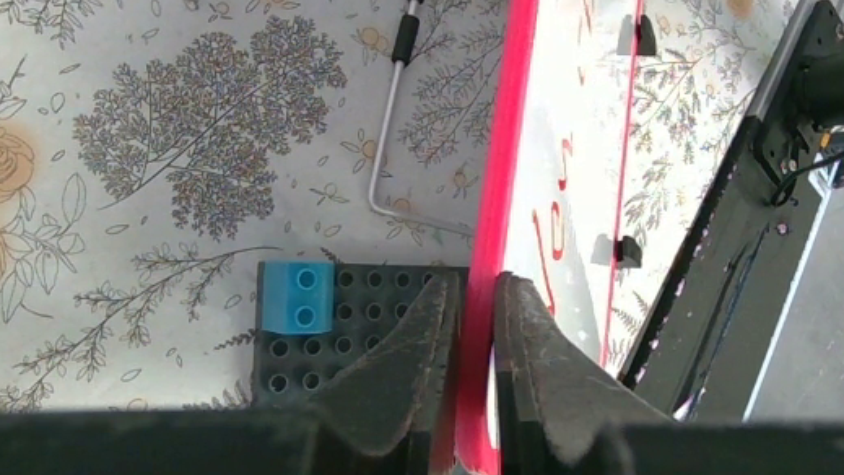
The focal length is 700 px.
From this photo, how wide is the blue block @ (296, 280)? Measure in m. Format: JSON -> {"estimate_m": 0.03}
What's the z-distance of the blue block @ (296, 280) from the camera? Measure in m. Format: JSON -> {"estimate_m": 0.31}
